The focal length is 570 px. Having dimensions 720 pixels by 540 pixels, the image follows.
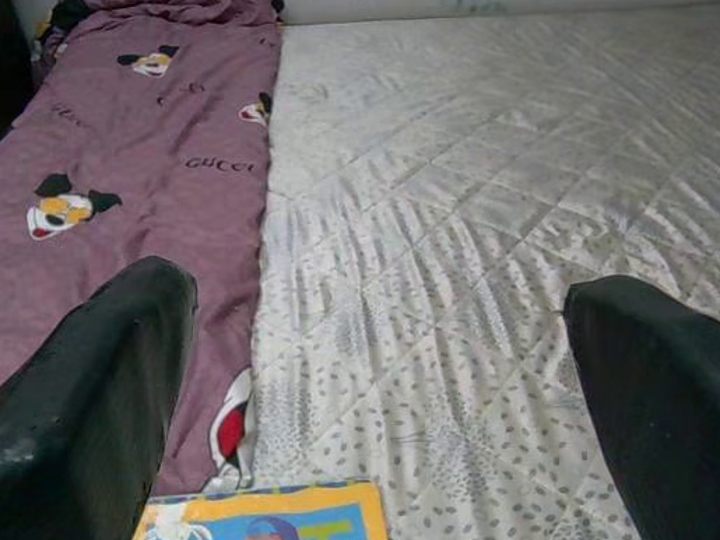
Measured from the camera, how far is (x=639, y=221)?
73.0 centimetres

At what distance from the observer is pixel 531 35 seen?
1.252 meters

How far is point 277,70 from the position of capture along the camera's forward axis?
42.33 inches

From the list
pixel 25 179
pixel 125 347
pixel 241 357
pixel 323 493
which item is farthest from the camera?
pixel 25 179

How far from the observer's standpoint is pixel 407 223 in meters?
0.724

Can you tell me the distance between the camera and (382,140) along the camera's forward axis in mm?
885

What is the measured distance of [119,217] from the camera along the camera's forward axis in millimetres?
703

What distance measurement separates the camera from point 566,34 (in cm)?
126.1

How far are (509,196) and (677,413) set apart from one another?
0.723 metres

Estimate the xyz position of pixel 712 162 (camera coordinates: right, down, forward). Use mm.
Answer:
(509, -155, 841)

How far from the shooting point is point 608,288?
0.311 ft

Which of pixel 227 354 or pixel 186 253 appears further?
pixel 186 253

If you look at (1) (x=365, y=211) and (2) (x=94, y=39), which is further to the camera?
(2) (x=94, y=39)

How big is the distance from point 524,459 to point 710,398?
17.46 inches

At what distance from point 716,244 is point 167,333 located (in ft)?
2.510

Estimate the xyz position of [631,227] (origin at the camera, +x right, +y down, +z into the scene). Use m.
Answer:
(0.336, -0.053, 0.719)

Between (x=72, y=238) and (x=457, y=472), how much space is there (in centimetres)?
51.8

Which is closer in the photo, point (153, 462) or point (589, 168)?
point (153, 462)

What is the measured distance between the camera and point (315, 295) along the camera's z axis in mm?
623

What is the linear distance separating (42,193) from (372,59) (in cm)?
67.9

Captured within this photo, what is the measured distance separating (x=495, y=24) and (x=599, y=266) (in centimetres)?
85.2

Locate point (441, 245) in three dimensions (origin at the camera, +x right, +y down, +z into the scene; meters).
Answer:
(0.097, -0.030, 0.690)

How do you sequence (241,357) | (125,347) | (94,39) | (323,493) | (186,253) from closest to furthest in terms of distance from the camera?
(125,347), (323,493), (241,357), (186,253), (94,39)
